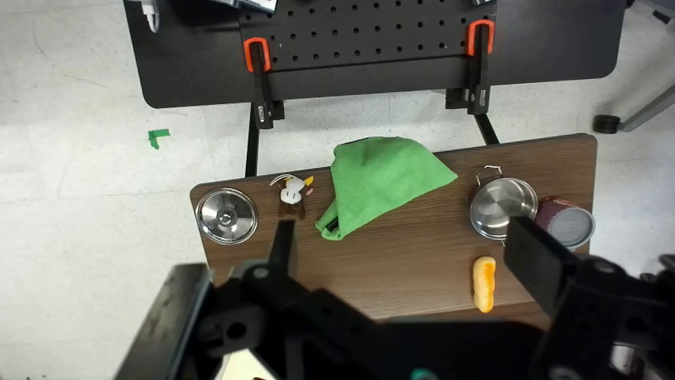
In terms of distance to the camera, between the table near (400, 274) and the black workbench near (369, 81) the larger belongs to the table.
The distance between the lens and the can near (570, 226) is 56 centimeters.
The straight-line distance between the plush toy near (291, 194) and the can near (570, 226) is 41 centimeters.
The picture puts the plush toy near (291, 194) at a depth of 59 centimeters.
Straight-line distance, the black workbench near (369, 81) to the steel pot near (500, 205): 28 centimeters.
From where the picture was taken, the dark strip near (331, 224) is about 61 centimeters away.
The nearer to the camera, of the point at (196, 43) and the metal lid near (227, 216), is the point at (196, 43).
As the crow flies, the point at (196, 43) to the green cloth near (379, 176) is 30 centimeters.
